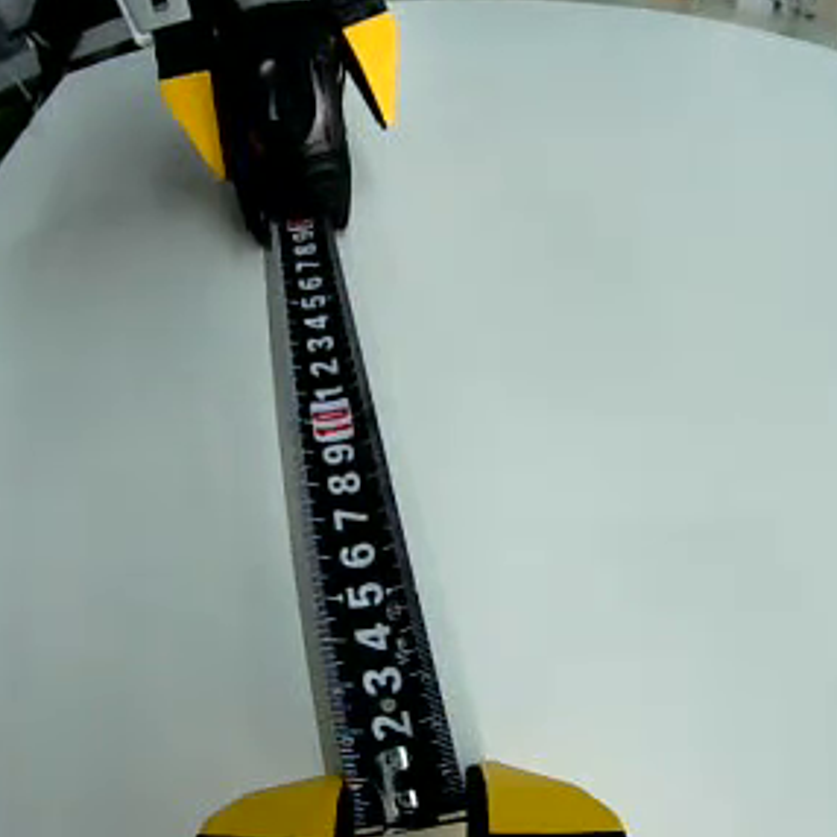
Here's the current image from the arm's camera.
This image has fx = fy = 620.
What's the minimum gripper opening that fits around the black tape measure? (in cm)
approx. 2.4 cm
